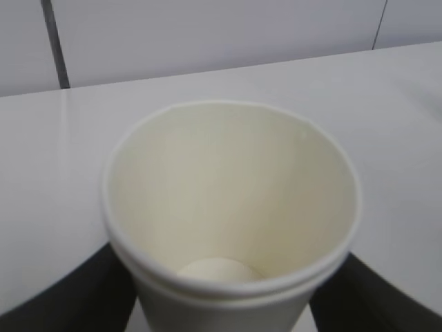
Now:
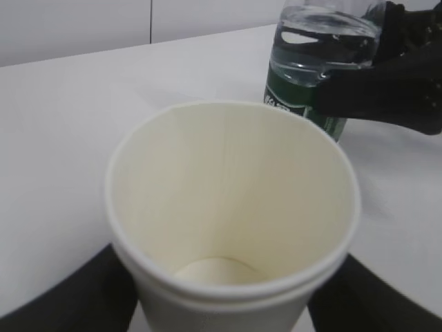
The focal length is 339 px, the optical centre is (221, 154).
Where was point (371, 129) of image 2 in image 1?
out of view
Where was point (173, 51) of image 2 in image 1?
[403, 57]
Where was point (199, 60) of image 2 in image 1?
[436, 67]
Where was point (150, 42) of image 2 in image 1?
[373, 48]
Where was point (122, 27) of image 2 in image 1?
[353, 33]
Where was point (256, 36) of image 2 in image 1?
out of view
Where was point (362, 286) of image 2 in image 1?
on the gripper
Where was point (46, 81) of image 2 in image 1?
[298, 81]
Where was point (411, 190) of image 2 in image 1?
out of view
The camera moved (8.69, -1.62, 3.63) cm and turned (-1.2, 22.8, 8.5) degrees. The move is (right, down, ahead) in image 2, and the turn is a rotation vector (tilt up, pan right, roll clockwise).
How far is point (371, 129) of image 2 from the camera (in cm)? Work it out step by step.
In image 1: out of view, so can't triangulate
Estimated depth ≈ 33.4 cm
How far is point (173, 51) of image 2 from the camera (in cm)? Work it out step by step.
In image 1: (403, 57)
Lens distortion: small
With the camera's turn undone = (403, 57) rotated by (1.2, -22.8, -8.5) degrees = (240, 46)
Shift in x = 240 - 173 = 67 px
Pixels from centre = 240 - 221 = 19 px
Depth = (focal length × move right - pixels from centre × move ahead) / shift = (339 × 8.69 - 19 × 3.63) / 67 = (2945.91 - 68.97) / 67 = 2876.94 / 67 = 42.9 cm
